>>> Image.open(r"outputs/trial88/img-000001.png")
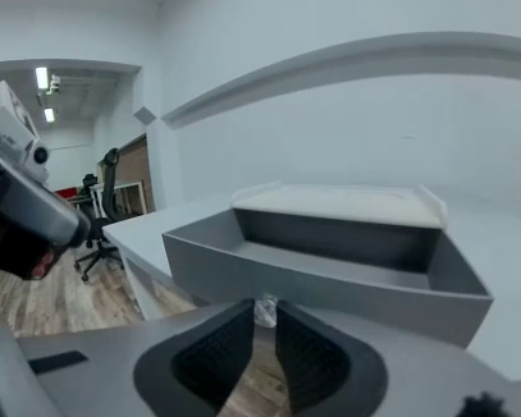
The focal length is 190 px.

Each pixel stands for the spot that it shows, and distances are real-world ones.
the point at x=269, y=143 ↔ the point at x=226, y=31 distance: 0.94 metres
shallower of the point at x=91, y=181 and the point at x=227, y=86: the point at x=227, y=86
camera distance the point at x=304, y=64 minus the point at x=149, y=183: -1.76 metres
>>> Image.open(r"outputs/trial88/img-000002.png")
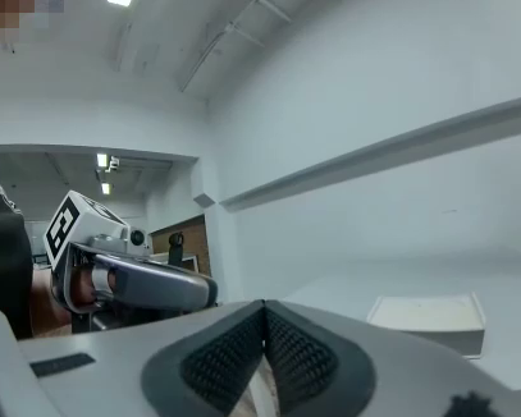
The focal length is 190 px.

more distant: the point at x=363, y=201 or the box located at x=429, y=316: the point at x=363, y=201
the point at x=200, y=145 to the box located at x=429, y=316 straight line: 2.63 metres
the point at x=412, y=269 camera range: 0.77 metres
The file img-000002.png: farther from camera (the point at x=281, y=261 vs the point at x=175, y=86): the point at x=175, y=86
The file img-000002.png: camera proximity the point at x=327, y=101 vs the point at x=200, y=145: the point at x=327, y=101
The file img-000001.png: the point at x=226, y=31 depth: 1.11 metres
